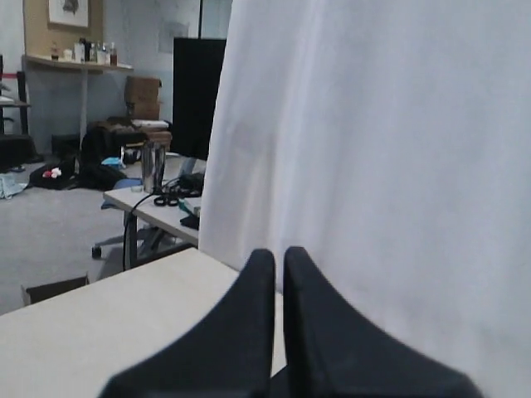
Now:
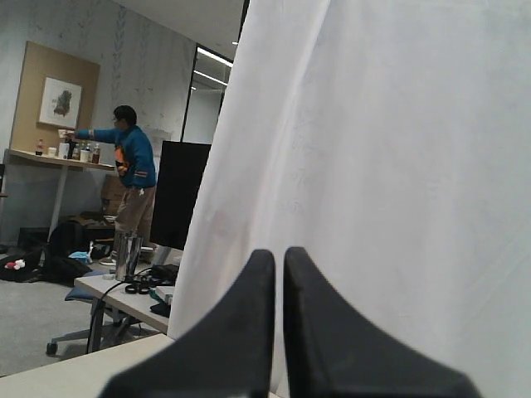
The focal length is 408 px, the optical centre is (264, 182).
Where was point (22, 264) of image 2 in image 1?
[59, 173]
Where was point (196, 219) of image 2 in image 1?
[216, 131]
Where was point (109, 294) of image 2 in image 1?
[138, 208]
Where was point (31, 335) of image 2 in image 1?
[77, 238]
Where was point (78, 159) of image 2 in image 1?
[96, 61]
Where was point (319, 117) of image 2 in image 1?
[355, 0]
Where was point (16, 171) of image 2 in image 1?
[36, 78]
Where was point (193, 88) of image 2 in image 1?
out of view
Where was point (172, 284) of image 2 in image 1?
[201, 194]
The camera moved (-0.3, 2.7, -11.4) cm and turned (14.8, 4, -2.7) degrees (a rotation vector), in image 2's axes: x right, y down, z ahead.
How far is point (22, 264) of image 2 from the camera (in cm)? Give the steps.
Match in image 1: (59, 173)
Lens distortion: small
Corrected for the turn = (59, 173) rotated by (-14.8, -4, 2.7) degrees = (14, 271)
Parallax in x = 14 − 22 = -8 px, too small to triangulate
Depth by eye ≈ 348.6 cm
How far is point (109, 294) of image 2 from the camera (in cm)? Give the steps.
Match in image 1: (138, 208)
Lens distortion: small
Corrected for the turn = (138, 208) rotated by (-14.8, -4, 2.7) degrees = (95, 313)
Parallax in y = 313 − 294 = 19 px
Pixels from centre = 313 − 182 = 131 px
Depth = (focal length × move down − pixels from centre × move ahead) / parallax = (408 × 2.7 − 131 × (-11.4)) / 19 = (1101.6 − (-1493.4)) / 19 = 2595 / 19 = 136.6 cm
